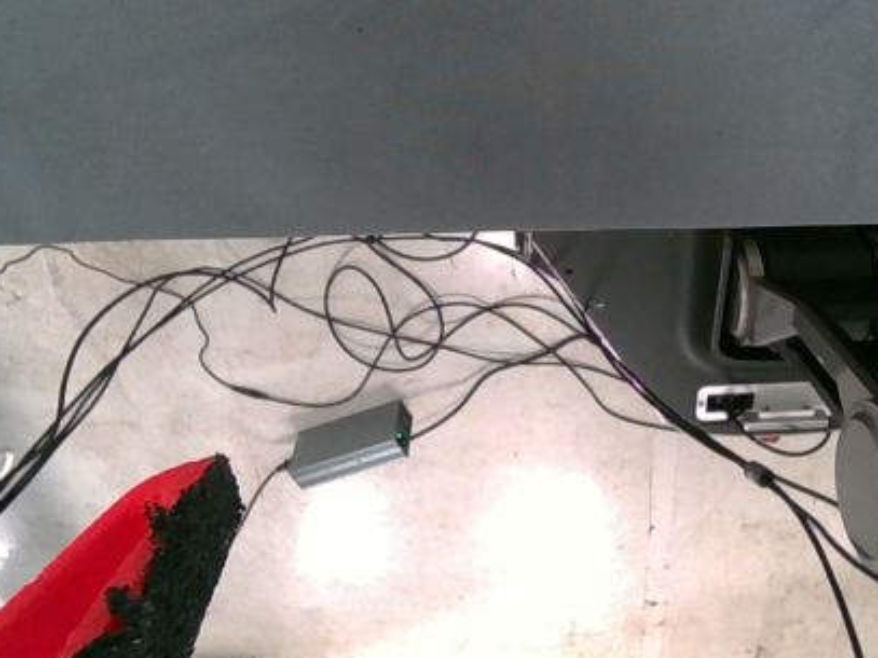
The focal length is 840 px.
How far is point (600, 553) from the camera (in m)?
1.723
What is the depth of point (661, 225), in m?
0.250
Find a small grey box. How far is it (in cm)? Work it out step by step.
Position in the image: (367, 439)
Endpoints: (291, 462), (410, 425)
Span in pixels = sqrt((410 - 291)^2 + (462 - 425)^2) = 125 px
True span ≈ 21.8 cm
Depth = focal length * true span / span in pixels = 840 * 21.8 / 125 = 146.5 cm
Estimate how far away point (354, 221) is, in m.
0.246
